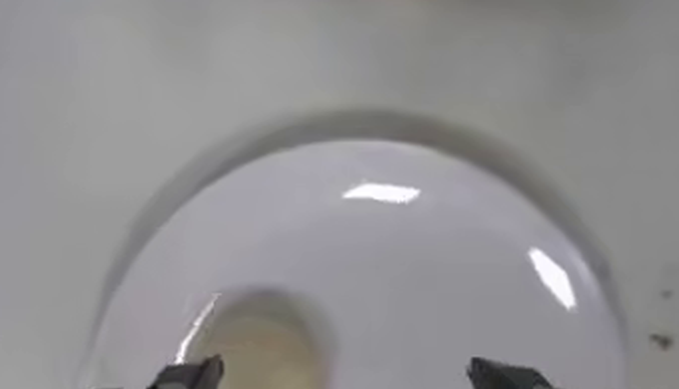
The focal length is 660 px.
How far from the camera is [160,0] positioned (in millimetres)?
405

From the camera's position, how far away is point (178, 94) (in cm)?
40.0

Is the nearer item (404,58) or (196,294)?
(196,294)

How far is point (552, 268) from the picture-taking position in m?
0.393

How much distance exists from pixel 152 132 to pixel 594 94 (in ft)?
0.908

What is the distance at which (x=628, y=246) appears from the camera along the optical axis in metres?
0.413

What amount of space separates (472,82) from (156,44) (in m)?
0.197

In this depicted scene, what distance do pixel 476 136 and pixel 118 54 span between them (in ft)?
0.743

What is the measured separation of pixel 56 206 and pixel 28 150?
0.038 metres

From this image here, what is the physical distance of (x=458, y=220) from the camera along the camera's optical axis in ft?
1.281

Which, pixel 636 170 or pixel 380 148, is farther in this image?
pixel 636 170

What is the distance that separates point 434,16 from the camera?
0.417 meters

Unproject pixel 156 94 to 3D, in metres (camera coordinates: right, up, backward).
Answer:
(-0.112, 0.061, -0.399)

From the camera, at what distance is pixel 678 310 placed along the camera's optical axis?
411 mm

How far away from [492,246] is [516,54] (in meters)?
0.123

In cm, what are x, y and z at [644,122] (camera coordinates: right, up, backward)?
(19.2, 4.5, -42.1)

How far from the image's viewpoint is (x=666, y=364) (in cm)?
40.8

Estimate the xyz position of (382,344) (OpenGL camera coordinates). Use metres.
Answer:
(0.025, -0.090, -0.392)

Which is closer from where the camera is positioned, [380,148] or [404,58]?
[380,148]

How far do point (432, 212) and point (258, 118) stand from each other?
120mm

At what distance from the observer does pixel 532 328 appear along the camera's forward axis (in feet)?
1.299
